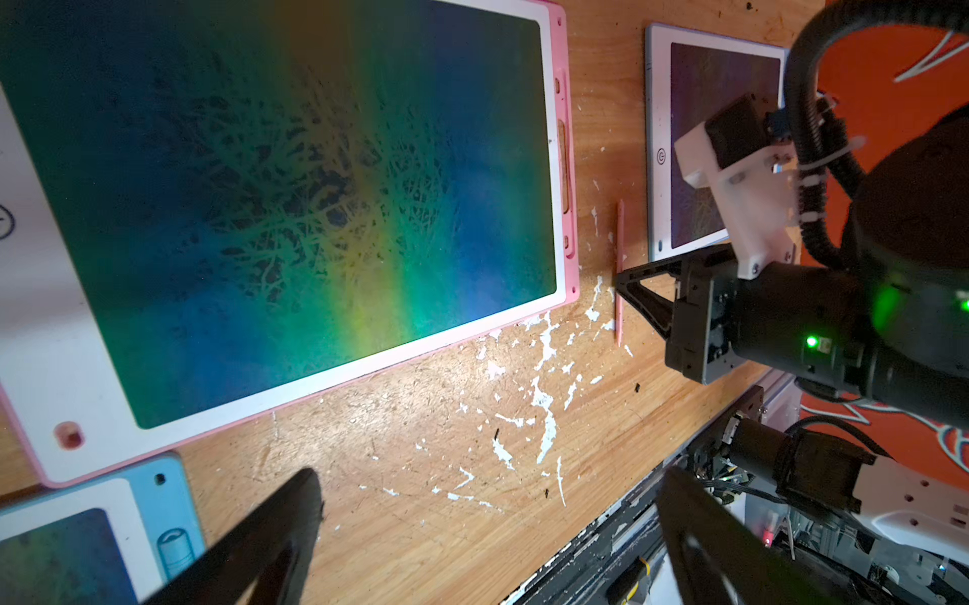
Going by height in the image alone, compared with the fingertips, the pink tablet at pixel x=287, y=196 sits higher.
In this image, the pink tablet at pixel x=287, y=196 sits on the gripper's left.
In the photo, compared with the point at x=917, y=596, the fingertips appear higher.
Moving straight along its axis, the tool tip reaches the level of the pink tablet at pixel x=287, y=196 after 9.6 cm.
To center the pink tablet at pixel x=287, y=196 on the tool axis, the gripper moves 9.2 cm left and 5.5 cm up.
